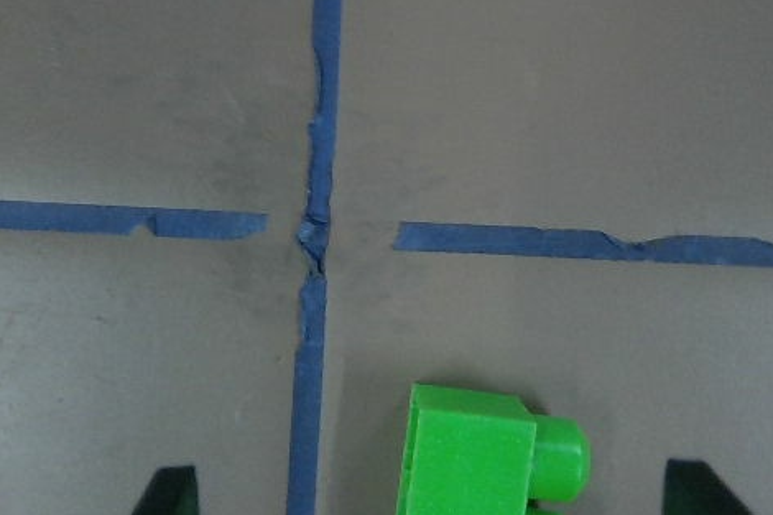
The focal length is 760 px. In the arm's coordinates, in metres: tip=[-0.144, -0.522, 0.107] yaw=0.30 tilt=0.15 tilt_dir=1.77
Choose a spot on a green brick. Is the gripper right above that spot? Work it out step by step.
Green brick: pixel (482, 456)
Going straight down, the gripper lands at: (400, 382)
Error right in the picture ~ 0.023 m
Error up in the picture ~ -0.017 m
Picture right, in the arm's axes = (cos(yaw), sin(yaw)) = (cos(0.30), sin(0.30)) = (0.955, 0.296)
Picture up, in the arm's axes = (-sin(yaw), cos(yaw)) = (-0.296, 0.955)
Move = error right * picture right + error up * picture up = 0.023 * (0.955, 0.296) + (-0.017) * (-0.296, 0.955) = (0.027, -0.009) m
Target = tip + move = (-0.144, -0.522) + (0.027, -0.009) = (-0.117, -0.531) m
Distance to move = sqrt(0.027**2 + (-0.009)**2) = 0.028 m
Lined up (within 0.02 m)? 0.028 >= 0.02, so no
